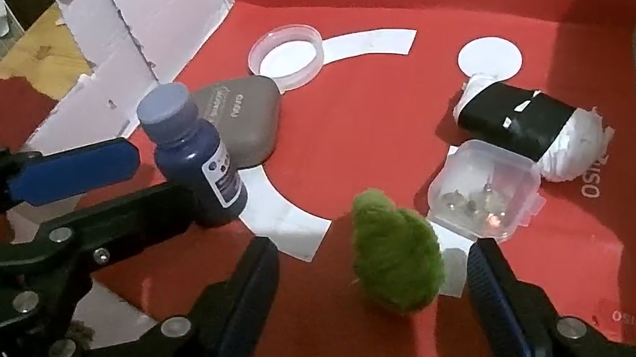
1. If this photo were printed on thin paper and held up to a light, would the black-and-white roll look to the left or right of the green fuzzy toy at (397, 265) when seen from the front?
Right
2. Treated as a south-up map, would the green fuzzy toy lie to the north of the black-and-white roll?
Yes
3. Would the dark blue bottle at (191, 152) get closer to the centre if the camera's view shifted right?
No
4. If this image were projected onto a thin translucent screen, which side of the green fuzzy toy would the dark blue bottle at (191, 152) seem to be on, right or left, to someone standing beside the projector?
Left
